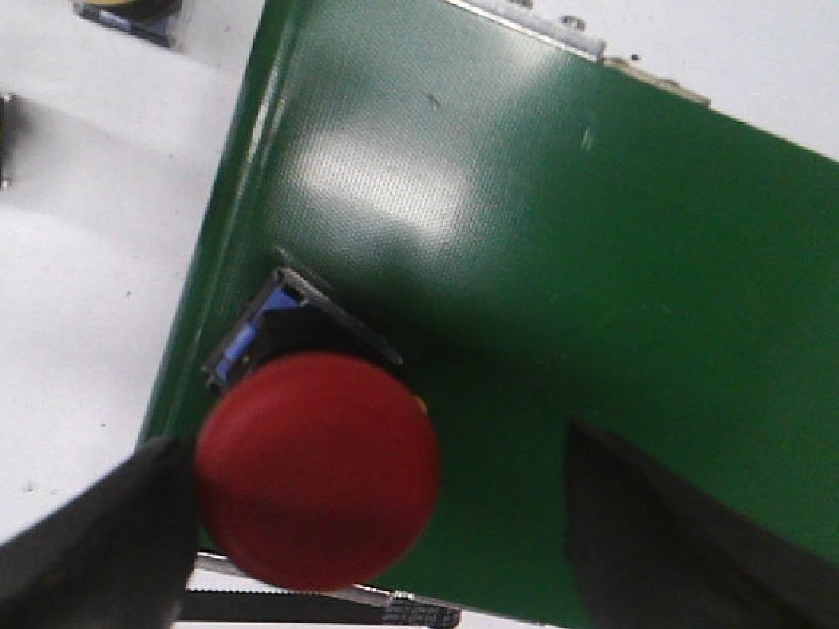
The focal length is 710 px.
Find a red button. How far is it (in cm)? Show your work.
Pixel: (316, 455)
Endpoints: (198, 471), (439, 471)
Apparent span = 439 - 198 = 241 px
Physical span ≈ 4.1 cm
Depth = focal length · physical span / apparent span = 710 · 4.1 / 241 = 12.1 cm
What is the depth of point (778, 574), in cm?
7.4
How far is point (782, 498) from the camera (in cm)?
21.5
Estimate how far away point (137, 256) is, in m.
0.24
